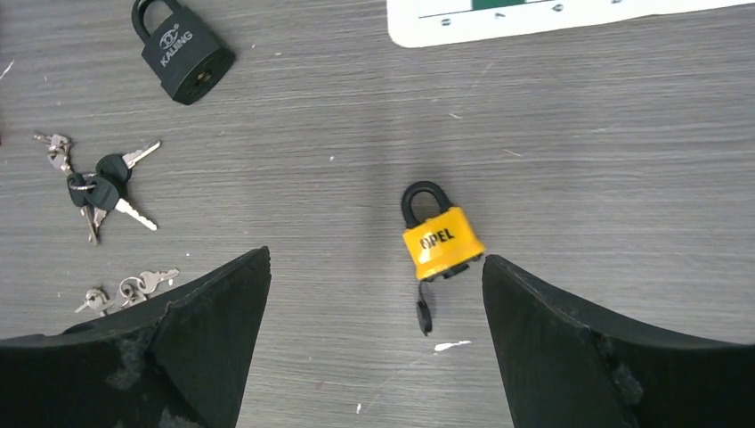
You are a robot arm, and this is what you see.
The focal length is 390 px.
If y grows downward from the top of the photo, does the small silver key at (158, 276) have a smaller y than the black padlock? -> no
Would a small move of the gripper to the camera's right take it farther from the black padlock? -> yes
Which side edge, left or right, could the small silver key at (158, 276) reach only after the longer sideways trip? -> right
If the photo were mistakenly rotated 180 degrees and then flipped top-to-bottom, which side of centre would the small silver key at (158, 276) be on, left or right? -> right
